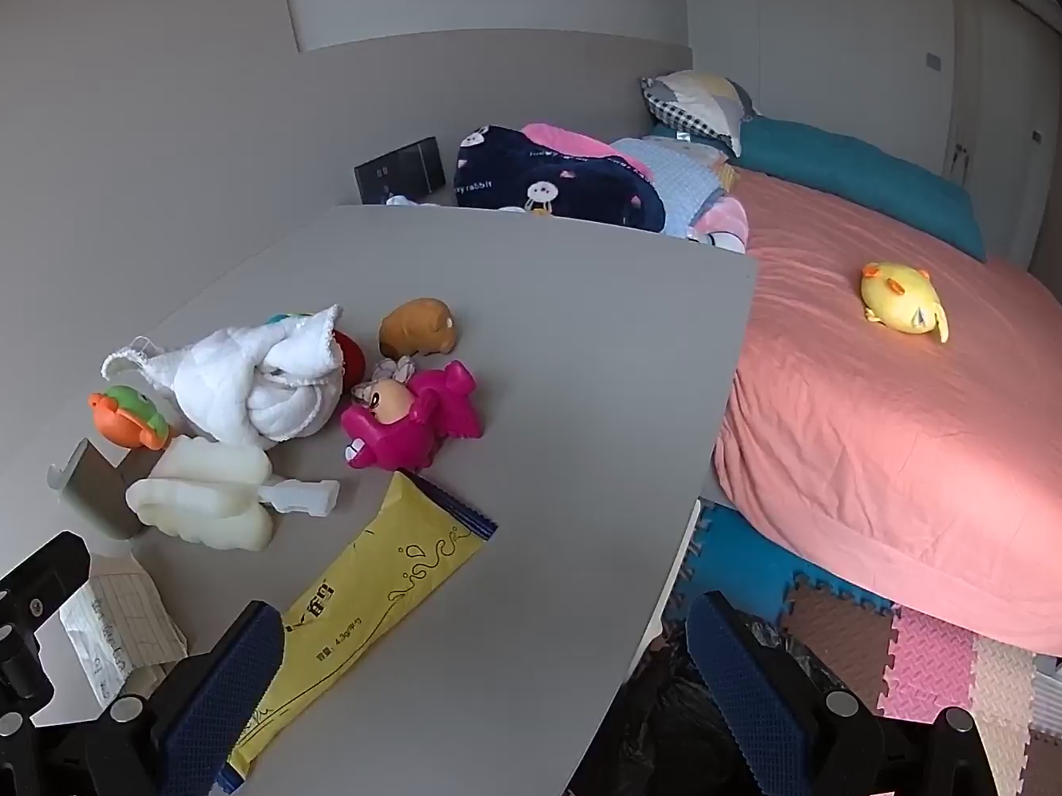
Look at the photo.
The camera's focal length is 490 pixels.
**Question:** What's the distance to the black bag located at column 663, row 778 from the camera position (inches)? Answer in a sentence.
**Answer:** Looking through the camera, the black bag located at column 663, row 778 is about 22in away.

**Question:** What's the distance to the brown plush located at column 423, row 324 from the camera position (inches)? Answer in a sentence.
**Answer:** Looking through the camera, the brown plush located at column 423, row 324 is about 10in away.

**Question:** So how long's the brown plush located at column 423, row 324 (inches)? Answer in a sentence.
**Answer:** Measured along its longest side, the brown plush located at column 423, row 324 is about 2in.

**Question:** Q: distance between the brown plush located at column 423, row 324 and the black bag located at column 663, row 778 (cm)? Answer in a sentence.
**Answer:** A string stretched from the brown plush located at column 423, row 324 to the black bag located at column 663, row 778 would measure 66cm.

